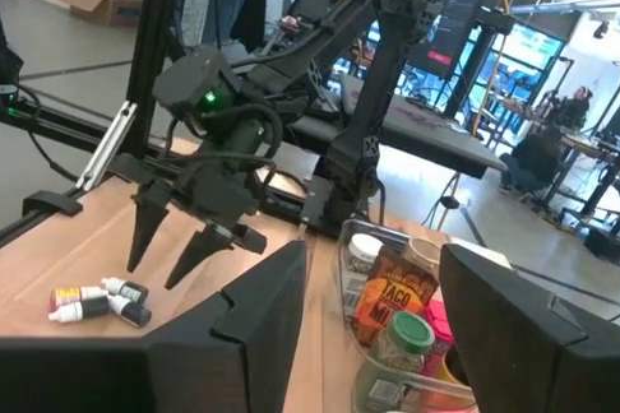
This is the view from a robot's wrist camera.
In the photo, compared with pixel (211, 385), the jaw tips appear higher.
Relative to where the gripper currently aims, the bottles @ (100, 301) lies 250 mm left and 193 mm down.
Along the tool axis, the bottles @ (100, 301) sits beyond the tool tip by 243 mm.
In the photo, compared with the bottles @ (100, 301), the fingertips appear higher.
